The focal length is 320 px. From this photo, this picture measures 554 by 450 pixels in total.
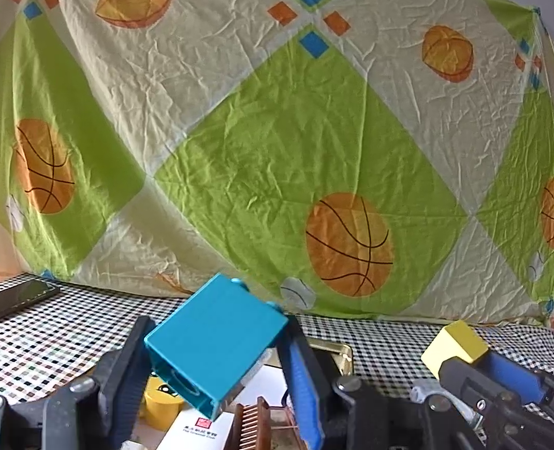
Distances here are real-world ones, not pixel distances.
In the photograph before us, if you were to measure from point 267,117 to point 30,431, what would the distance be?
449 millimetres

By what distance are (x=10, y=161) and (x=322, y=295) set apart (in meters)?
0.590

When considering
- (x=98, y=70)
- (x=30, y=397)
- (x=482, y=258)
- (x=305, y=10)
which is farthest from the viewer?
(x=482, y=258)

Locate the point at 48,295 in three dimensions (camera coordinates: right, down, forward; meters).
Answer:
(-0.349, 0.108, 0.387)

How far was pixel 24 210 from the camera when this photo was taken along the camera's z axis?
0.415 metres

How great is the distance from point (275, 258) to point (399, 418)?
414 mm

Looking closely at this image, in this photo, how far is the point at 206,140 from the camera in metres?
0.440

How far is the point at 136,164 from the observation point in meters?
0.449

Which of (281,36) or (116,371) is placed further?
(281,36)

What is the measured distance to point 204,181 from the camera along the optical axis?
451mm

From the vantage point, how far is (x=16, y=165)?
0.402m

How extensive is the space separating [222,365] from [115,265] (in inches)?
17.60

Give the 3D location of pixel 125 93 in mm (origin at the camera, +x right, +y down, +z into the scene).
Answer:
(-223, -207, 417)

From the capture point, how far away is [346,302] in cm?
50.5

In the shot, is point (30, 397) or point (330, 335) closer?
point (30, 397)

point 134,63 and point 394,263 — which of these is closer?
point 134,63

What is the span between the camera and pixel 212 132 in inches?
17.30

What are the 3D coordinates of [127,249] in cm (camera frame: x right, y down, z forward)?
(-23.6, 3.8, 46.1)

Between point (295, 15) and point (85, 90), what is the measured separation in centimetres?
36.6

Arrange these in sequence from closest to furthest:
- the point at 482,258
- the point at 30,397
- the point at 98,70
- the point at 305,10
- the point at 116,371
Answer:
the point at 116,371 → the point at 30,397 → the point at 98,70 → the point at 305,10 → the point at 482,258

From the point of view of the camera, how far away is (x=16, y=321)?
0.291 m

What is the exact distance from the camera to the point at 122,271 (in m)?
0.464

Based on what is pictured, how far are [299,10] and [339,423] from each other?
54.1 centimetres
